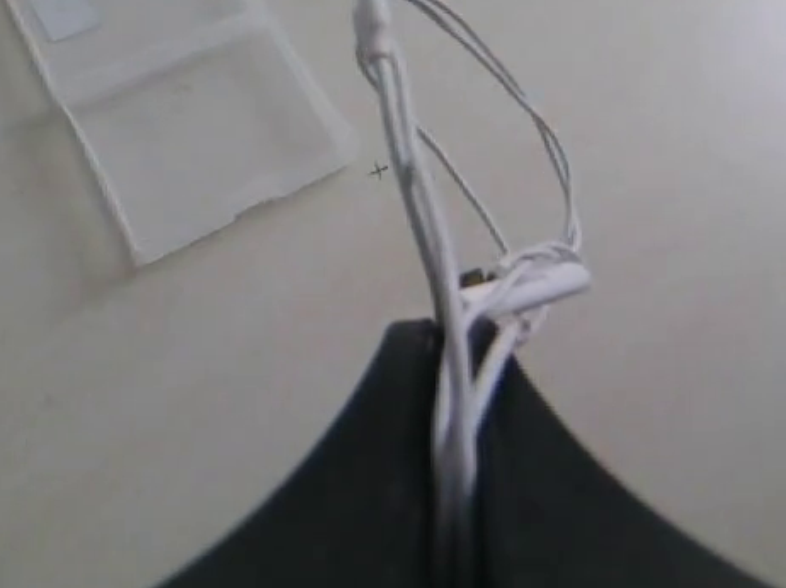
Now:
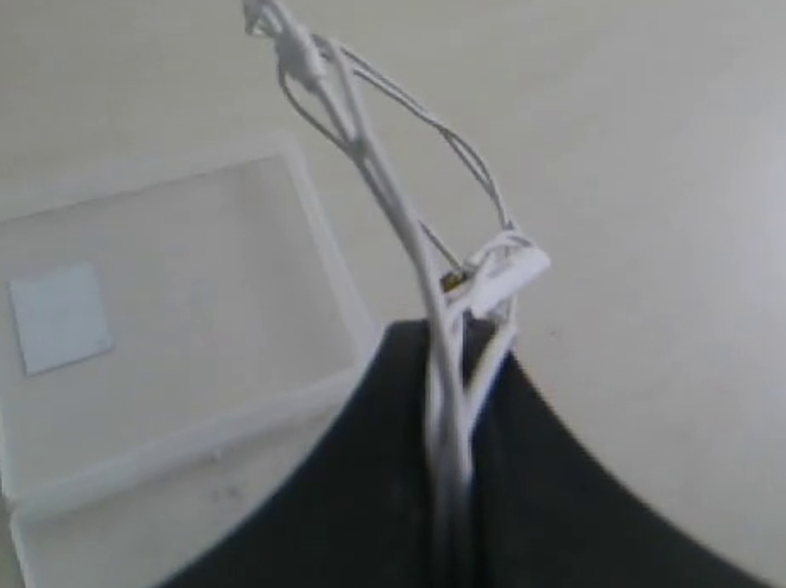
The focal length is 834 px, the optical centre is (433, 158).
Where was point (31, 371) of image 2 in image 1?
[53, 39]
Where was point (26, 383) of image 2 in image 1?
[53, 46]
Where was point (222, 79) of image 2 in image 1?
out of view
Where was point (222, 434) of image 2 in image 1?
[174, 61]
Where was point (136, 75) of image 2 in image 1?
out of view
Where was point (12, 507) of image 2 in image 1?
[59, 104]
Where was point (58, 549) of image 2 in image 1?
[89, 121]
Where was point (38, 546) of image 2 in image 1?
[77, 120]
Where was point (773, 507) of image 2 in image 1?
[530, 70]
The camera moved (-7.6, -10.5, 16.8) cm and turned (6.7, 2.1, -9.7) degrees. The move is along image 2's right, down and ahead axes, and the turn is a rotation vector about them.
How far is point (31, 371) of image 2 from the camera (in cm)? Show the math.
Same point in image 1: (53, 39)
Lens distortion: small
Corrected for the turn = (53, 39) rotated by (-6.7, -2.1, 9.7) degrees = (39, 71)
Shift in y = 71 - 371 = -300 px
Pixels from centre = 71 - 158 = -87 px
Depth = (focal length · move down - pixels from centre · move ahead) / shift = (834 · (-10.5) - (-87) · 16.8) / (-300) = (-8757 - (-1461.6)) / (-300) = -7295.4 / (-300) = 24.3 cm
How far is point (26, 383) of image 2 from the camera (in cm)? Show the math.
Same point in image 1: (53, 46)
Lens distortion: small
Corrected for the turn = (53, 46) rotated by (-6.7, -2.1, 9.7) degrees = (37, 78)
Shift in y = 78 - 383 = -305 px
Pixels from centre = 78 - 158 = -80 px
Depth = (focal length · move down - pixels from centre · move ahead) / shift = (834 · (-10.5) - (-80) · 16.8) / (-305) = (-8757 - (-1344)) / (-305) = -7413 / (-305) = 24.3 cm
